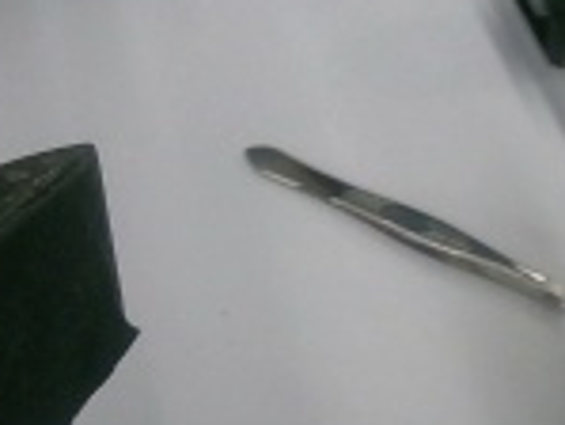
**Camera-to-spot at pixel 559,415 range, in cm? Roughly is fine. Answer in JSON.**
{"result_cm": 16}

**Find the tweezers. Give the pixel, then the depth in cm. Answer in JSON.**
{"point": [411, 229], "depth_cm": 19}

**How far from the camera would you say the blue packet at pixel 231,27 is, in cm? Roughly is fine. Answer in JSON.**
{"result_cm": null}

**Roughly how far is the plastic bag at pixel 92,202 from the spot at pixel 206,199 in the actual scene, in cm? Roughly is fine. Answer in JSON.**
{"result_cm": null}

